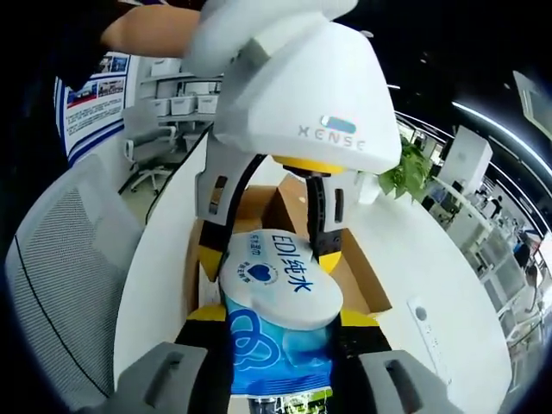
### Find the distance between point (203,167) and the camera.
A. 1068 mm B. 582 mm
B. 582 mm

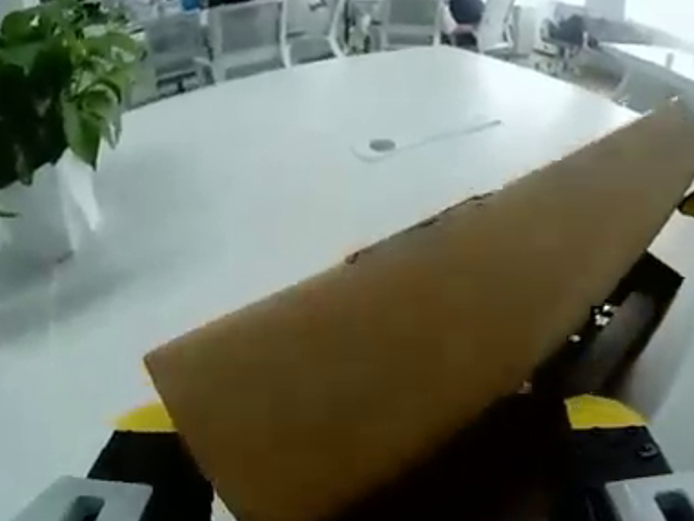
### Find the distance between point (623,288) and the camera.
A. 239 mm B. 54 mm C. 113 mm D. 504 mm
A. 239 mm

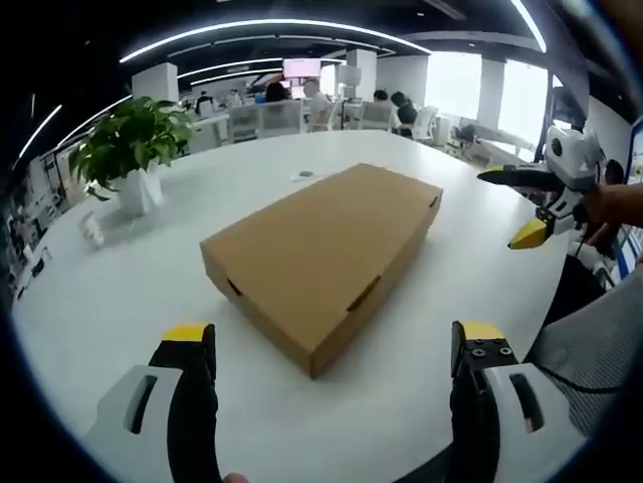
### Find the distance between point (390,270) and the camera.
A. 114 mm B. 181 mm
B. 181 mm

